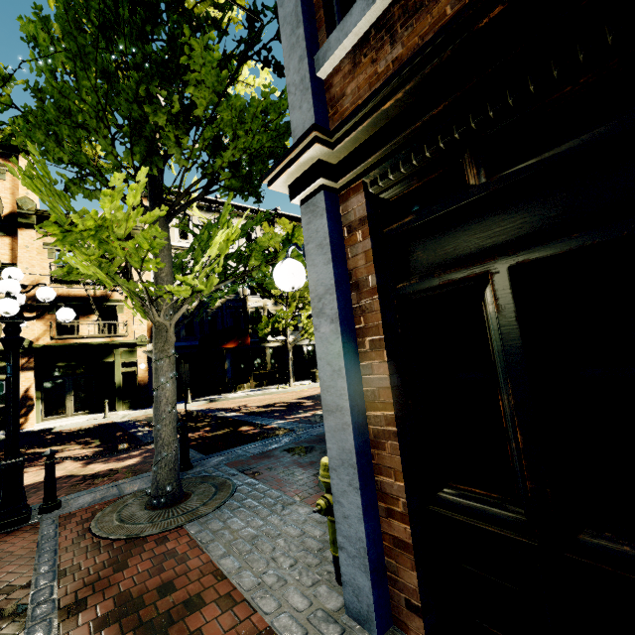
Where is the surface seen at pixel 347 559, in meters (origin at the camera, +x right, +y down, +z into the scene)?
(0.21, 1.70, 2.23)

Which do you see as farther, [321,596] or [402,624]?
[321,596]

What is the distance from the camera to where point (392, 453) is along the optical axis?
2.12 metres

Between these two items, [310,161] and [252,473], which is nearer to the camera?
[310,161]

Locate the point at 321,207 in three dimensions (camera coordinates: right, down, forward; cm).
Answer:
(3, -83, 241)

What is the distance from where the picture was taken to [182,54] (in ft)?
14.7

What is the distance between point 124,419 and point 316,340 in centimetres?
1678

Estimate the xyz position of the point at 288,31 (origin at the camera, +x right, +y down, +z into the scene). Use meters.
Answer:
(-0.25, -2.47, 2.73)

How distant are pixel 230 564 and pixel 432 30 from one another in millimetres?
4413

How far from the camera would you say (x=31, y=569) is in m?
3.34

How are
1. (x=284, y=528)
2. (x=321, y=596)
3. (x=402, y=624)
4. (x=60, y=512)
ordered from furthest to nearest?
(x=60, y=512), (x=284, y=528), (x=321, y=596), (x=402, y=624)

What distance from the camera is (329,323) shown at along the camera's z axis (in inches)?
92.7

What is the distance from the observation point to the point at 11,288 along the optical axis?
448 centimetres

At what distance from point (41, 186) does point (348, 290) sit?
3.21 m

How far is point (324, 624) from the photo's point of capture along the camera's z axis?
7.19 feet

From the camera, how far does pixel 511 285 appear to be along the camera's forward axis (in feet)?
5.47

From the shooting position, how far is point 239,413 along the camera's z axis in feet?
43.5

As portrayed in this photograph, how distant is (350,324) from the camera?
2344mm

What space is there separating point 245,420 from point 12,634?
9.00 meters

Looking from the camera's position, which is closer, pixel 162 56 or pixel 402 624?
pixel 402 624

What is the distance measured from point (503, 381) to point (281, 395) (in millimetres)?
17323

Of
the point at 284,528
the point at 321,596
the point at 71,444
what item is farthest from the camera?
the point at 71,444

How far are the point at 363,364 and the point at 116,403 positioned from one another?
19611 mm
